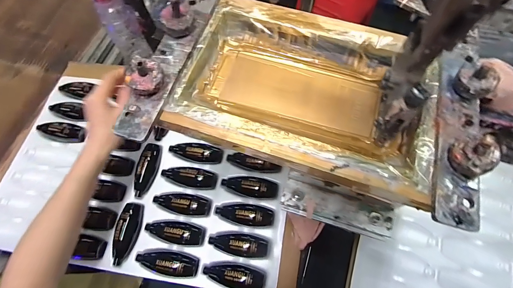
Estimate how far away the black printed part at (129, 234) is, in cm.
47.0
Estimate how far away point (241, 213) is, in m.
0.463
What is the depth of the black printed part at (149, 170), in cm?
51.1
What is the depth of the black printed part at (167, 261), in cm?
45.9
